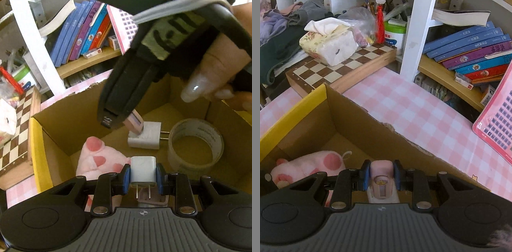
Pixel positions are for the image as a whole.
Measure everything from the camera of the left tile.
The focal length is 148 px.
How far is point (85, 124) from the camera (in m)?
0.224
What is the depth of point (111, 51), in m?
0.408
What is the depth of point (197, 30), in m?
0.045
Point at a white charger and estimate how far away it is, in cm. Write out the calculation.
Location: (146, 137)
Opposite edges: (147, 149), (149, 121)
Span in the image = √((149 − 147)² + (149 − 121)²) = 28 px
True span ≈ 4.5 cm
Depth = focal length × true span ÷ span in the image = 148 × 4.5 ÷ 28 = 23.8 cm
